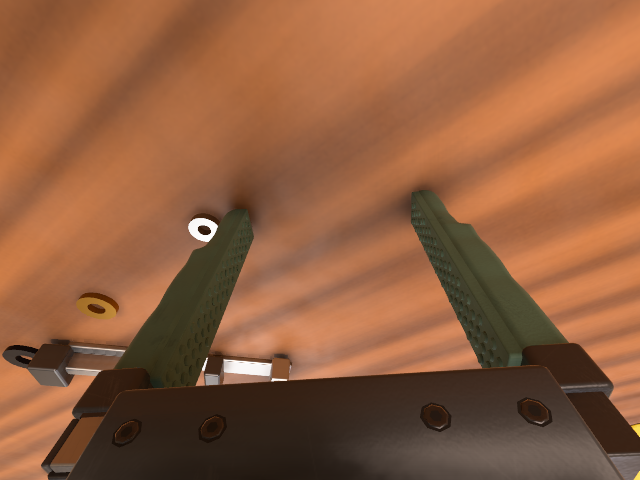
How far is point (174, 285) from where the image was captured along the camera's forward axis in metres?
0.11

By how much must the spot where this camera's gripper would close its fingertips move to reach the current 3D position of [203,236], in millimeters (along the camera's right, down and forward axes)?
(-66, 11, 7)

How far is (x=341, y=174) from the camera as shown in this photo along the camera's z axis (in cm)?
15.4

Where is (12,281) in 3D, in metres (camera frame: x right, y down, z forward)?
(-0.191, 0.026, 0.205)

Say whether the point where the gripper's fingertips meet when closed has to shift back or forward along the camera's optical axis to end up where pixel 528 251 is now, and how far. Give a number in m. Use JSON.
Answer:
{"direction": "forward", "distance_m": 0.020}

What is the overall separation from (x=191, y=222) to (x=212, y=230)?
0.01 metres

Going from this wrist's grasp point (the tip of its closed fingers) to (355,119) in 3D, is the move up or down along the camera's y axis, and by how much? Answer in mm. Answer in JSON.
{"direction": "up", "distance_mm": 37}

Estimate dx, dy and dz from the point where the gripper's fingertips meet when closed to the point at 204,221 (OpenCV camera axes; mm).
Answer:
(-63, 3, 0)

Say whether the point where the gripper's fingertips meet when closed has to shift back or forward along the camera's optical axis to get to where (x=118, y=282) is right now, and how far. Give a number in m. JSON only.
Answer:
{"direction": "forward", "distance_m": 0.038}

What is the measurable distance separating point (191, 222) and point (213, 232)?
0.47 inches

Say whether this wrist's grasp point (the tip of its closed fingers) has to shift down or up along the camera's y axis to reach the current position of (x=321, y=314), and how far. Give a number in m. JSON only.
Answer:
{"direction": "down", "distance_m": 0.064}

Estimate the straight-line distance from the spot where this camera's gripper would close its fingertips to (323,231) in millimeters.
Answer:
13

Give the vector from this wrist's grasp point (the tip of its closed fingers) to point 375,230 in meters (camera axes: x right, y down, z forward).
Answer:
(0.025, 0.007, 0.010)

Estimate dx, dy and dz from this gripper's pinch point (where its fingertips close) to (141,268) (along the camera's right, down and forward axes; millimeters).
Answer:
(-111, 30, 30)

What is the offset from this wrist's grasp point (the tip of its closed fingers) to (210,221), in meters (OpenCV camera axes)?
(-0.060, 0.003, 0.000)

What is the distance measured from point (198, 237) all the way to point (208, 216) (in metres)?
0.01

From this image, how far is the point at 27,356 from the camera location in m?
0.26

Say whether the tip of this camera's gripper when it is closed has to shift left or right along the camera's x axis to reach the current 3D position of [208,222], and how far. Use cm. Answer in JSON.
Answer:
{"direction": "left", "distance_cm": 6.2}

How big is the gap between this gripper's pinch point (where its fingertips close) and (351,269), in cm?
4.5

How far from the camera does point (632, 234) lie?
179mm
